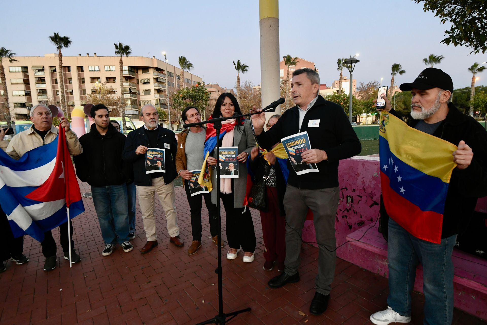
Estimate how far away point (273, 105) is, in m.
2.238
